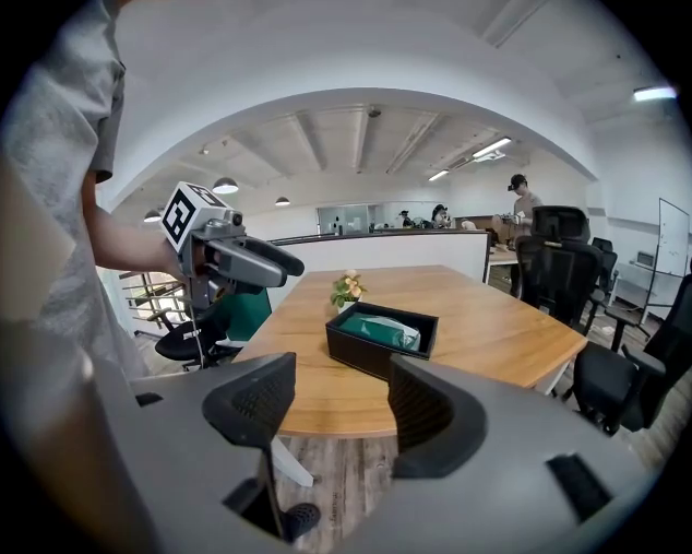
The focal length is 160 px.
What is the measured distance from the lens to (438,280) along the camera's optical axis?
0.842 metres

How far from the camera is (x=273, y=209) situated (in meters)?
5.623

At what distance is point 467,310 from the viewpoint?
19.83 inches

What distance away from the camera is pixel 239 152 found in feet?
10.914

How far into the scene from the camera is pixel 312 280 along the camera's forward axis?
39.79 inches

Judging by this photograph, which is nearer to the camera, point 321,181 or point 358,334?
point 358,334

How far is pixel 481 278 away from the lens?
1222 mm

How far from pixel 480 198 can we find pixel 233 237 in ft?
22.872

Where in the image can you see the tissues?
[379,332]

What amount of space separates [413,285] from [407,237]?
0.500m

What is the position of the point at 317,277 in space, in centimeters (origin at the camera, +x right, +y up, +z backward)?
(-19.2, 0.0, -108.3)

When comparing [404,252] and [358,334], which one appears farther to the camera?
[404,252]

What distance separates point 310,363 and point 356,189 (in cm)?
629.6

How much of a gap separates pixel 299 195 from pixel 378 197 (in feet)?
9.521

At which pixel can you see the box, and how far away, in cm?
(367, 356), 29.8 cm

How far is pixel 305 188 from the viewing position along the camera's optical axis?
548.7cm

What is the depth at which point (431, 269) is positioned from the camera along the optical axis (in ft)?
3.519

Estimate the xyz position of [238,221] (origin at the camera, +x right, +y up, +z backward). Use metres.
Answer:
(-0.160, 0.083, -0.214)

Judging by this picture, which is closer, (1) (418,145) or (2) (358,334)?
(2) (358,334)
